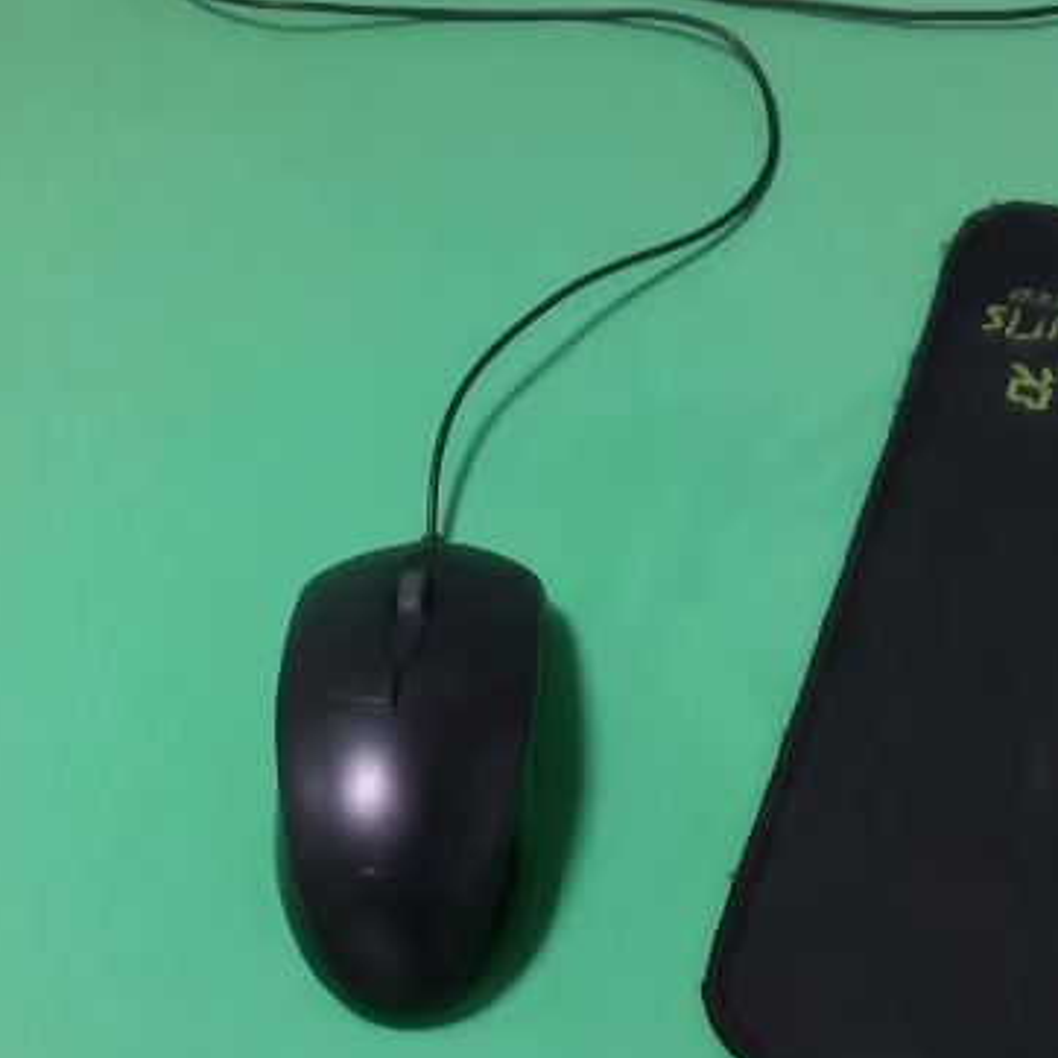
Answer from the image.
Planning a pinch grasp on the black mouse: how wide is it?

Something like 52 mm.

How long is the black mouse please?

Probably 106 mm.

